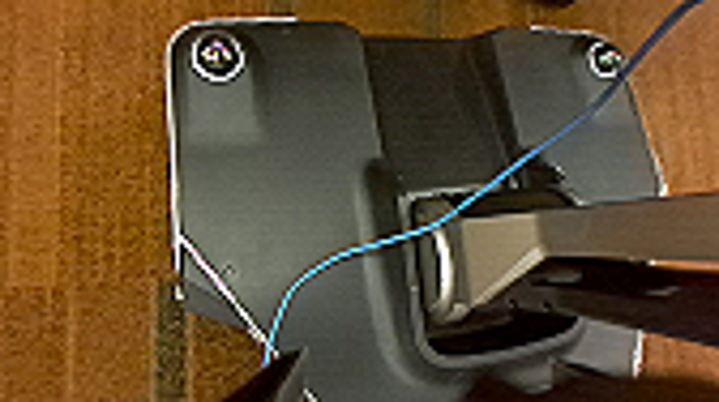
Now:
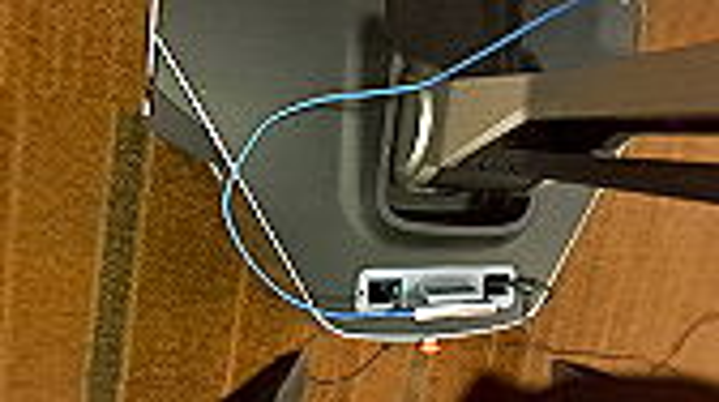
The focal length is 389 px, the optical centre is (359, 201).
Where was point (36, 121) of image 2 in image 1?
[85, 311]
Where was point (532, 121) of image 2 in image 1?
[552, 258]
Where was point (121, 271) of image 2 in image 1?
out of view
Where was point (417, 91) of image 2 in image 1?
[430, 232]
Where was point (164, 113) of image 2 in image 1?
[195, 299]
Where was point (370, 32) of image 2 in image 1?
[372, 177]
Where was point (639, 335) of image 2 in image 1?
out of view
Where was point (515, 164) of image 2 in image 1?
[548, 301]
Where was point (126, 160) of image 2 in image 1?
[169, 328]
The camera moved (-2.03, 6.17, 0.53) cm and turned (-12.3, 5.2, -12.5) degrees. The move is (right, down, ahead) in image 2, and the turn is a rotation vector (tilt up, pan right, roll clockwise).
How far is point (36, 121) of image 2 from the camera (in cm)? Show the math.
In image 1: (85, 311)
Lens distortion: small
Without the rotation = (85, 311) rotated by (12.3, -5.2, 12.5) degrees = (26, 162)
Shift in y = 162 - 121 = 41 px
Pixels from centre = 162 - 201 = -39 px
Depth = (focal length · move down - pixels from centre · move ahead) / shift = (389 · 6.17 - (-39) · 0.53) / 41 = (2400.13 - (-20.67)) / 41 = 2420.8 / 41 = 59.0 cm
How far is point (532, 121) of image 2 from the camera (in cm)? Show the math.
In image 1: (552, 258)
Lens distortion: small
Without the rotation = (552, 258) rotated by (12.3, -5.2, 12.5) degrees = (500, 209)
Shift in y = 209 - 121 = 88 px
Pixels from centre = 209 - 201 = 8 px
Depth = (focal length · move down - pixels from centre · move ahead) / shift = (389 · 6.17 - 8 · 0.53) / 88 = (2400.13 - 4.24) / 88 = 2395.89 / 88 = 27.2 cm
